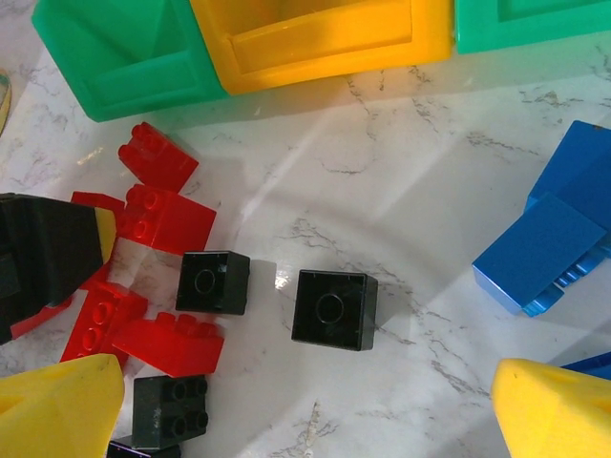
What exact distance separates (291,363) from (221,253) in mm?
65

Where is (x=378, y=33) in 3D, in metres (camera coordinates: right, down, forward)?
(0.033, -0.088, 0.166)

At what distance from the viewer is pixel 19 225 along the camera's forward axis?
0.18 meters

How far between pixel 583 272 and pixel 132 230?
19.9cm

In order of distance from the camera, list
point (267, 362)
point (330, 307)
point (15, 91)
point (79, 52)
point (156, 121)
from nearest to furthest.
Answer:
point (330, 307) < point (267, 362) < point (79, 52) < point (156, 121) < point (15, 91)

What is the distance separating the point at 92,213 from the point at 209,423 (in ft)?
0.43

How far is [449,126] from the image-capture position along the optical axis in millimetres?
181

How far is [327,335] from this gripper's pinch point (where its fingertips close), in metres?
0.07

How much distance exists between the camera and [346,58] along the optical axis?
176mm

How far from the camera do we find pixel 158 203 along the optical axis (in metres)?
0.20

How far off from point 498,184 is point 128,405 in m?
0.24

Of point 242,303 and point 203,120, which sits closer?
point 242,303

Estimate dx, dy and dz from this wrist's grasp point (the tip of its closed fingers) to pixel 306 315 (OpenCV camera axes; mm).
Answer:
(0, 1, 72)

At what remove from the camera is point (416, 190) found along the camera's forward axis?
0.18 meters

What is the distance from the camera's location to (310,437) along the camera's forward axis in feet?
0.57

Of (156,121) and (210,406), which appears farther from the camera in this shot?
(156,121)

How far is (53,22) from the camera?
0.23m

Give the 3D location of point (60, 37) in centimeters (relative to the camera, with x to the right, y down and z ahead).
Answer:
(-15.4, -12.2, 23.4)

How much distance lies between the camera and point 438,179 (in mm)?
177

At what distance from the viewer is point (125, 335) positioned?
7.69 inches

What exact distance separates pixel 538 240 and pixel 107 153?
29.9 centimetres

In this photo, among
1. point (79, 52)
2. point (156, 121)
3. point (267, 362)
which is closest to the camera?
point (267, 362)

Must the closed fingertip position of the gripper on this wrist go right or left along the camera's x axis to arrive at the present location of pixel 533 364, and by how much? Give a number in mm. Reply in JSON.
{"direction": "right", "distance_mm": 51}

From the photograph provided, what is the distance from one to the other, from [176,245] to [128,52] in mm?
166

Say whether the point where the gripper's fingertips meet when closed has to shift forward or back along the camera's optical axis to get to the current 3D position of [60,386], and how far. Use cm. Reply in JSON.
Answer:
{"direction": "back", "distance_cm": 2.0}

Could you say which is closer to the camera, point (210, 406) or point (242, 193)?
point (210, 406)

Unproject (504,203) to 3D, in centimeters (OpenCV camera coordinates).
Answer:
(8.6, -1.2, 16.2)
